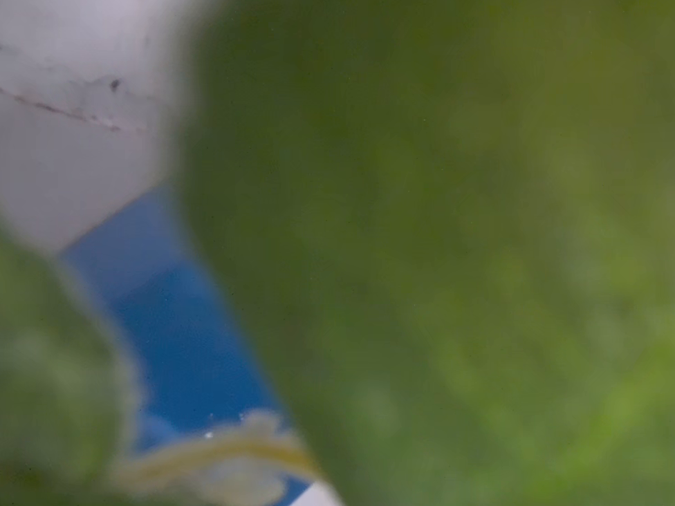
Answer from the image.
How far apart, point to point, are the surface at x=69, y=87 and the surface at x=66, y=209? Just about 2.1 centimeters.
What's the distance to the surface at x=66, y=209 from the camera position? Maybe 10.2 centimeters.
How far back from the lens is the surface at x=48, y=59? Roughly 9.9 centimeters.
